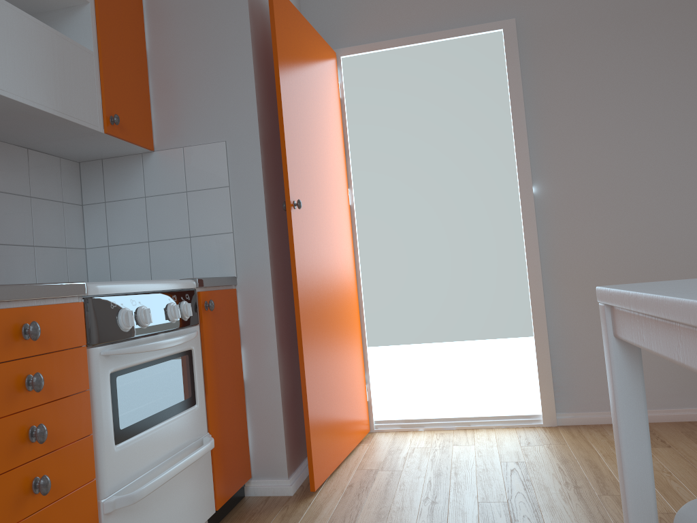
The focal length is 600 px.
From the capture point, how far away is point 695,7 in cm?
291

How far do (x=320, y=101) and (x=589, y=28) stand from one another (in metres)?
1.40

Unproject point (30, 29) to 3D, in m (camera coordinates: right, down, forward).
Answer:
(-0.91, -0.68, 1.84)

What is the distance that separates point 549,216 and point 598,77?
73 centimetres

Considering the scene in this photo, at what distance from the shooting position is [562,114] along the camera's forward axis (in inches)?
119

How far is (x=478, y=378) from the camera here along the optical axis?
10.4 metres

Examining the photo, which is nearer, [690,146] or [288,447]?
[288,447]

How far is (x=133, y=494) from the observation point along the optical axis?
1491mm

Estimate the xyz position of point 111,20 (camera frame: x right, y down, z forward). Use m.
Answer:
(-0.82, -0.88, 2.27)

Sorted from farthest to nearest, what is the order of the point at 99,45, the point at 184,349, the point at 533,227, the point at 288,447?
the point at 533,227, the point at 288,447, the point at 99,45, the point at 184,349

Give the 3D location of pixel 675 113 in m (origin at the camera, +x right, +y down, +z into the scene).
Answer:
(1.67, -0.68, 2.92)

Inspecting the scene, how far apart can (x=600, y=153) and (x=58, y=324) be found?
2.63m

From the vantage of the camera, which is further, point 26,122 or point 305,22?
point 305,22

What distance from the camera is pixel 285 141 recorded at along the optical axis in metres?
2.37

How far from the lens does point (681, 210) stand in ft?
9.52

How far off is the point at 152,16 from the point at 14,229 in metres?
1.05

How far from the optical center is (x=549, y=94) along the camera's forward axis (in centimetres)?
305

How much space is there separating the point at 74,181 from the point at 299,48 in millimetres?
1125

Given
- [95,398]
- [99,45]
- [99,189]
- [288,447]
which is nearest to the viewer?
[95,398]

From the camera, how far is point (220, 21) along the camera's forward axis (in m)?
2.46

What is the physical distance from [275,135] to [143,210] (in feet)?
2.12

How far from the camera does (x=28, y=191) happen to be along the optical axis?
2.26 metres

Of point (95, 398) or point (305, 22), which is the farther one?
point (305, 22)
